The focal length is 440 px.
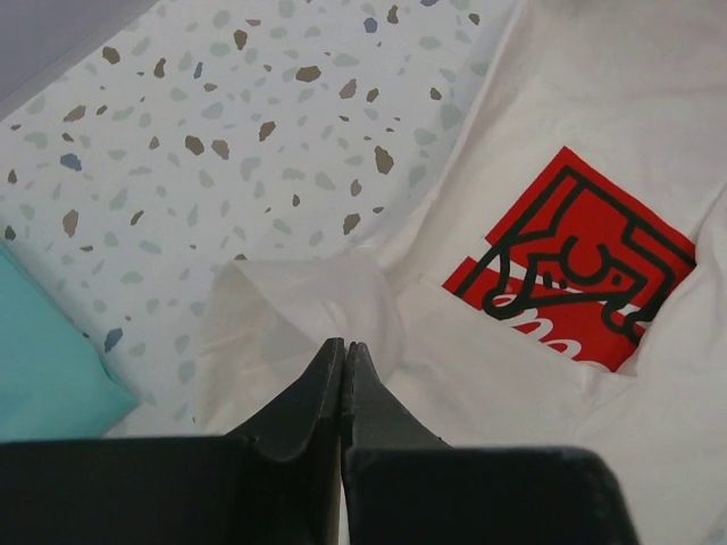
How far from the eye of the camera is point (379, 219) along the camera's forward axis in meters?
0.346

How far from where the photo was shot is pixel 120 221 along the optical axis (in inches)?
13.79

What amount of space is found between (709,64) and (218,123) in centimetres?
41.3

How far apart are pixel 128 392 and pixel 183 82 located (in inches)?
10.11

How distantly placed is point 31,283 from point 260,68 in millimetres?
246

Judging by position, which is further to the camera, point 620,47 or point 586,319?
point 620,47

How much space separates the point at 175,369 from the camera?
32.6 cm

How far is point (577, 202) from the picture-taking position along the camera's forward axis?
0.344 meters

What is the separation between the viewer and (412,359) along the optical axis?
0.323 meters

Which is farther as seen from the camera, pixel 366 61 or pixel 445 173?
pixel 366 61

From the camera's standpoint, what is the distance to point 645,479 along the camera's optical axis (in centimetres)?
30.3

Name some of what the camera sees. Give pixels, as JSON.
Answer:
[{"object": "cream cloth", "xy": [294, 312]}]

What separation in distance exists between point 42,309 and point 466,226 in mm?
315

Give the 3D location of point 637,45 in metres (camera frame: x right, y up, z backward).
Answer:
(0.228, 0.196, -0.373)

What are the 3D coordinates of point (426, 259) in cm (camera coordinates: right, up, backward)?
(4.2, 1.3, -33.8)

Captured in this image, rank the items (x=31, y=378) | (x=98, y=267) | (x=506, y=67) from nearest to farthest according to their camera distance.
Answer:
(x=31, y=378) < (x=98, y=267) < (x=506, y=67)

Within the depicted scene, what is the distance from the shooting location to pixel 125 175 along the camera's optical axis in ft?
1.176

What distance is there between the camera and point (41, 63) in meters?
0.385
